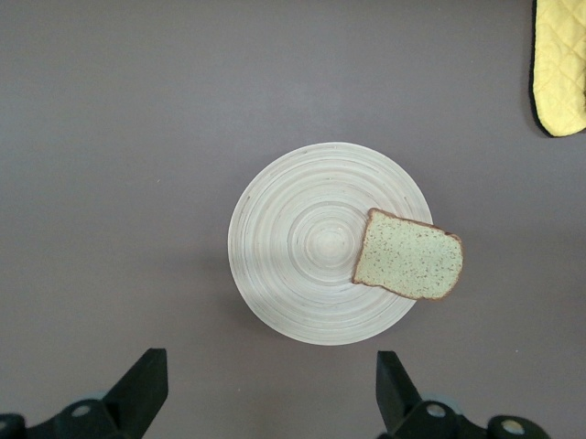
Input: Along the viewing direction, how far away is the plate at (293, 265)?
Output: ~21.3 inches
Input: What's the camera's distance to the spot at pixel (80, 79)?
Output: ~20.0 inches
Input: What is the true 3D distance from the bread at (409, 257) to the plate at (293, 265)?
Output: ~6.7 inches
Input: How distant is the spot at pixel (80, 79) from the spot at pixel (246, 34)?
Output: ~9.8 inches
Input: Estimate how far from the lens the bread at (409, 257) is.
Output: ~19.9 inches
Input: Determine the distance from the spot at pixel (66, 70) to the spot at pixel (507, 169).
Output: ~26.2 inches
